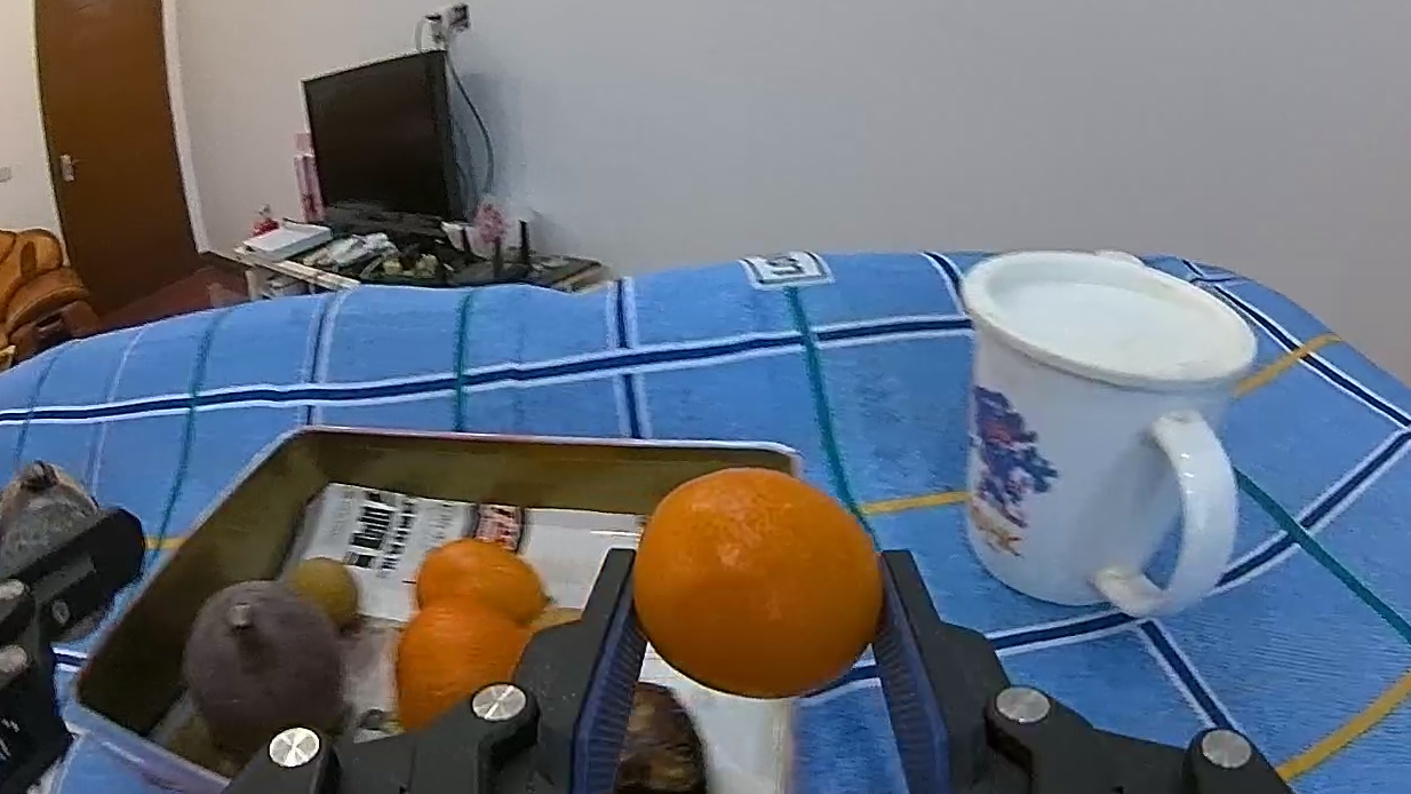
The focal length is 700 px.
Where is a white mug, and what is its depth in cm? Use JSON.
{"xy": [1090, 425], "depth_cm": 18.0}
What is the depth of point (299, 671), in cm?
14.9
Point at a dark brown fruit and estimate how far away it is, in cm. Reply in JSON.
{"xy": [661, 751], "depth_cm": 14.7}
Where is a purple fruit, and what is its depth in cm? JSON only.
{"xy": [261, 659], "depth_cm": 14.1}
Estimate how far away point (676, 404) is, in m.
0.290
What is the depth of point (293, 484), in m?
0.235
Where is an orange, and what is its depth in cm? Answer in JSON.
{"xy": [758, 581], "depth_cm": 9.5}
